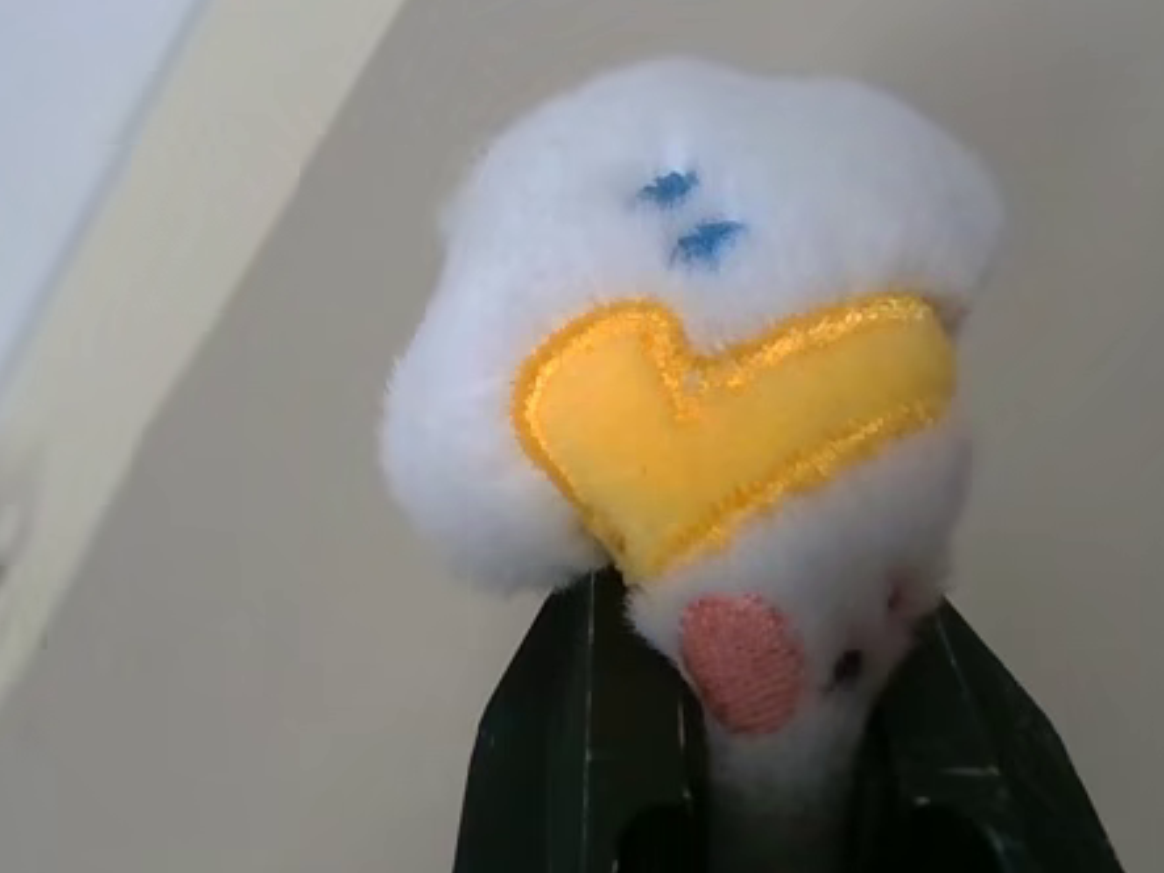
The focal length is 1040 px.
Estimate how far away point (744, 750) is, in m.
0.065
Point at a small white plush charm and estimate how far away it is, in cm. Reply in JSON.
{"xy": [689, 308], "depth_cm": 7.0}
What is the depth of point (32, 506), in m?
0.435
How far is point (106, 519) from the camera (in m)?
0.365
